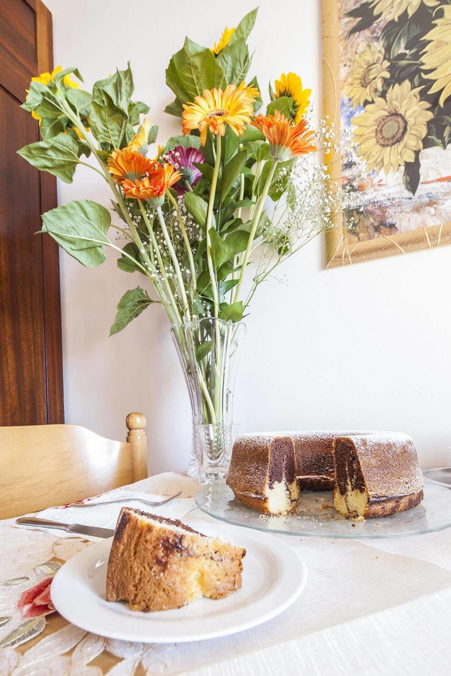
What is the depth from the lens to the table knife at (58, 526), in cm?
60.4
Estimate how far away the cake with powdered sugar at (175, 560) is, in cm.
40.2
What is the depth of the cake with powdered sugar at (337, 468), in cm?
72.9
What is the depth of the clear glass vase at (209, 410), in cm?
105.8
